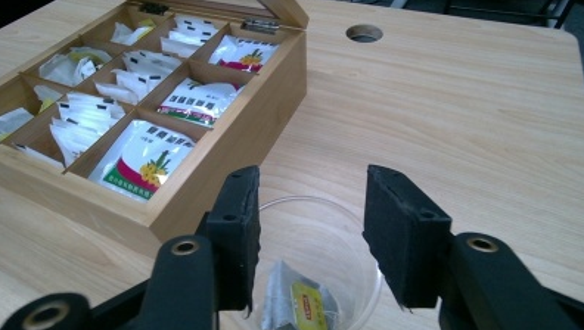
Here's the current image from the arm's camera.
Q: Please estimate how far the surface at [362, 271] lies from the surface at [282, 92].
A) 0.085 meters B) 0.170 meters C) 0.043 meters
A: B
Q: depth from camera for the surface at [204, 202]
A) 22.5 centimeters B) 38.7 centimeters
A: A
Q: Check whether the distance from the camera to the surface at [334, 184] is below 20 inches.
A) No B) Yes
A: B
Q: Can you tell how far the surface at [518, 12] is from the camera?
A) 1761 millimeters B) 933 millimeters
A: A
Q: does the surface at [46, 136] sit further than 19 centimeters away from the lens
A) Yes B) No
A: A
